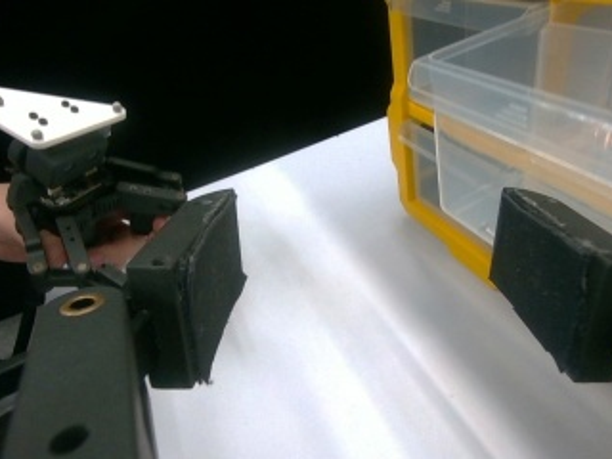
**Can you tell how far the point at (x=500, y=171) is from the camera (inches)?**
6.7

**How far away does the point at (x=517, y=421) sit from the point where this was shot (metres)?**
0.236

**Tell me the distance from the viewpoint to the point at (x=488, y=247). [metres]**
0.311

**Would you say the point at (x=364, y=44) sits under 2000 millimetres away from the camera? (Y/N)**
Y

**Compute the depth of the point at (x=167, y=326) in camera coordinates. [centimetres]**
7.5

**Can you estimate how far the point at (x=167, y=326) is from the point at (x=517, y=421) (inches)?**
9.4

